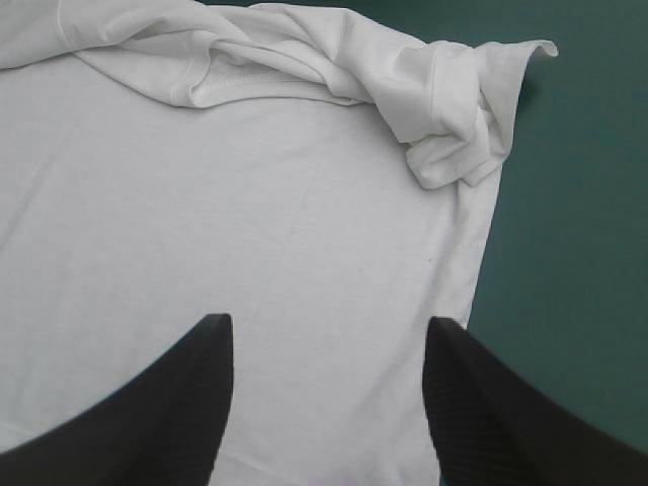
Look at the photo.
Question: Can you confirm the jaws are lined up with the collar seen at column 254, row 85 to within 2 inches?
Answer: No.

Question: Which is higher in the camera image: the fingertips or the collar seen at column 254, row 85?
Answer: The collar seen at column 254, row 85.

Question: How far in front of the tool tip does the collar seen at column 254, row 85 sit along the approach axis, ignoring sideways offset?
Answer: Approximately 15.3 inches.

